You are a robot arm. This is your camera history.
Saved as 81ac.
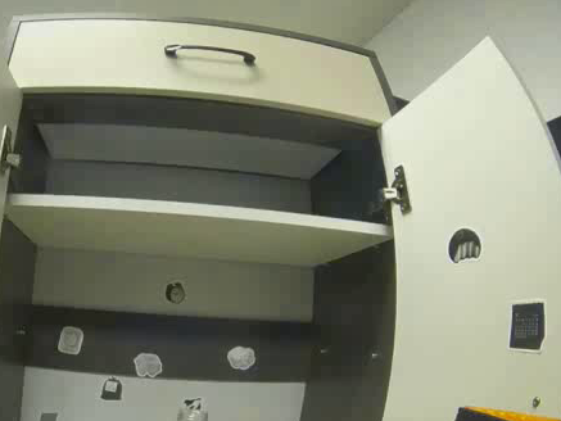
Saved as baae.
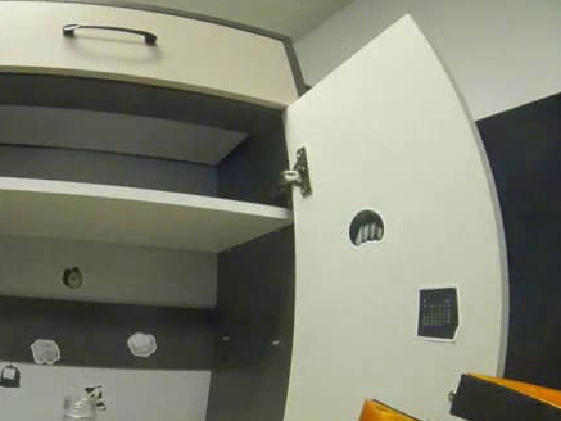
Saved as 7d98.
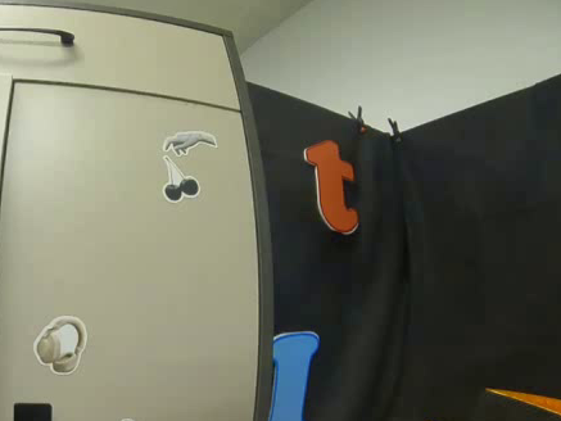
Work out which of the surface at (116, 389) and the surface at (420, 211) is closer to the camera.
the surface at (116, 389)

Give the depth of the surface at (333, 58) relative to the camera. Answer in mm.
approximately 1740 mm

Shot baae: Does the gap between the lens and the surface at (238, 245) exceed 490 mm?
yes

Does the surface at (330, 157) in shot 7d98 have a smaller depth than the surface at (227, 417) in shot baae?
no

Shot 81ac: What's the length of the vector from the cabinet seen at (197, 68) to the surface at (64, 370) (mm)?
approximately 535 mm

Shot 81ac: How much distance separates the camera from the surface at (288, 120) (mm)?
approximately 542 mm

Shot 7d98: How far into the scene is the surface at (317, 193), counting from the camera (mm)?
approximately 1029 mm

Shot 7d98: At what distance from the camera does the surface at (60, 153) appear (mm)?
approximately 320 mm

